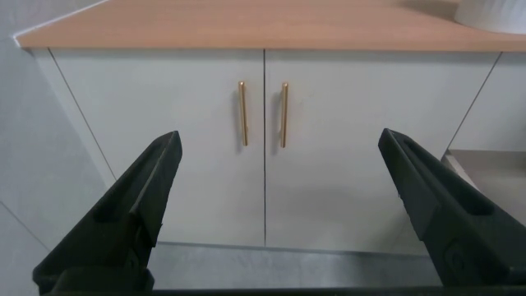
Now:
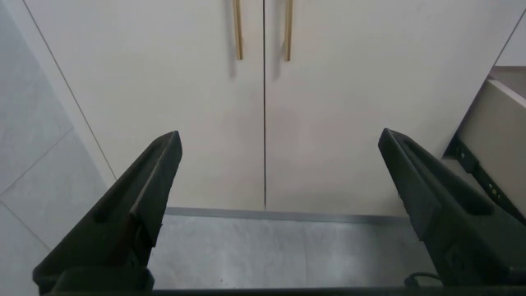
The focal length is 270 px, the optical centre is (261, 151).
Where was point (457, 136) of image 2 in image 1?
hidden
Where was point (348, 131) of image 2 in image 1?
[335, 191]
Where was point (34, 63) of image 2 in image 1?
[79, 142]
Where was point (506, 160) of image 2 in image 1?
hidden
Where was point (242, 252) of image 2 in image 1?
[245, 281]
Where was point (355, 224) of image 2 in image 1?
[344, 255]
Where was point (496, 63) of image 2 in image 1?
[451, 147]
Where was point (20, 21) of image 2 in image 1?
[71, 115]
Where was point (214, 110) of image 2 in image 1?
[223, 175]
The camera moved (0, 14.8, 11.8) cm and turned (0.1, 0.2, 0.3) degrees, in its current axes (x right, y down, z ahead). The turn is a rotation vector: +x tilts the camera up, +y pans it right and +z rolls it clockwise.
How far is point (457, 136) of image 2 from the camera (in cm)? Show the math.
Same point in image 1: hidden, so can't triangulate
Depth ≈ 59.5 cm
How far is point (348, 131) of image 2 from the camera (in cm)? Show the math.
Same point in image 1: (335, 191)
Lens distortion: small
With the camera's turn undone = (335, 191) rotated by (-0.1, -0.2, -0.3) degrees = (334, 191)
Disparity in y = 191 - 131 = 60 px
Pixels from centre = 191 - 151 = 40 px
Depth = (focal length * move down - pixels from centre * move ahead) / disparity = (270 * 14.8 - 40 * 11.8) / 60 = (3996 - 472) / 60 = 3524 / 60 = 58.7 cm
